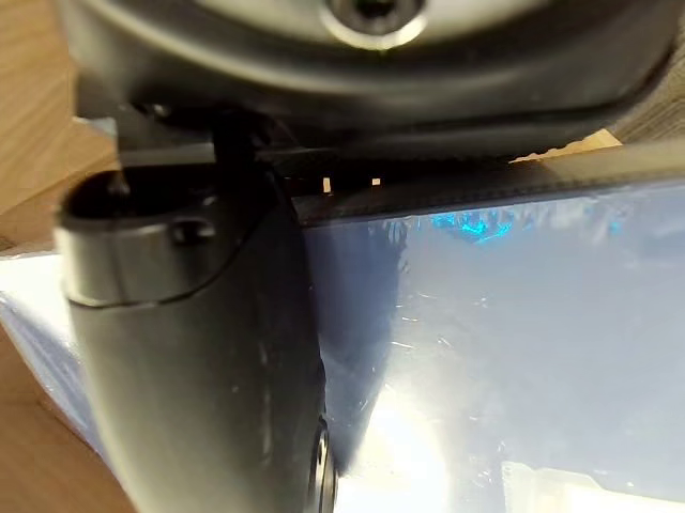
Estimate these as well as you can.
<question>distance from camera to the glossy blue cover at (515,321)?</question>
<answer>Its depth is about 7.8 centimeters.</answer>
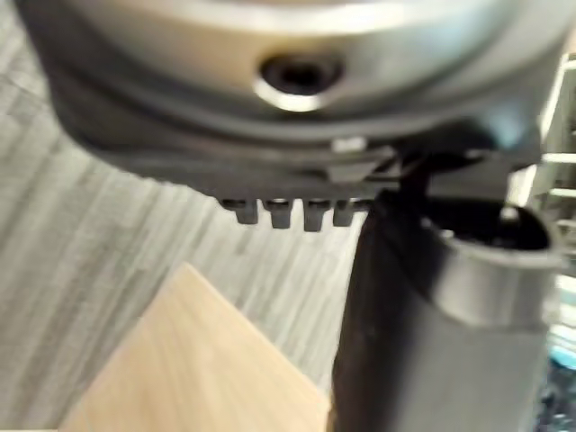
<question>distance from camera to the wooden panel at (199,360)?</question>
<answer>Its depth is about 37.8 centimeters.</answer>
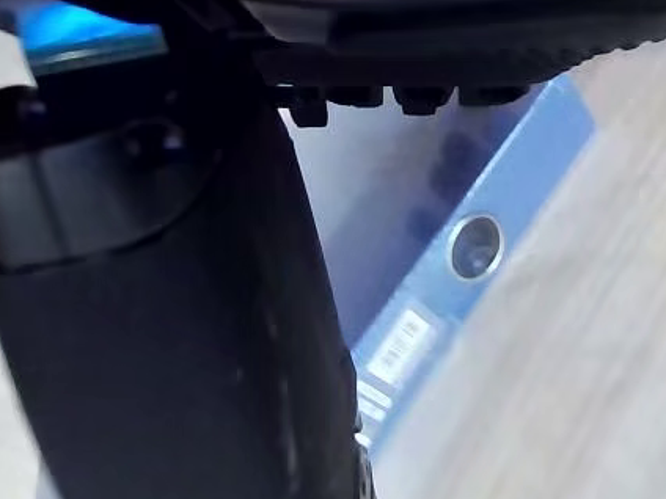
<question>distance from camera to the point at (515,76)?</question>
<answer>Its depth is about 6.3 centimeters.</answer>
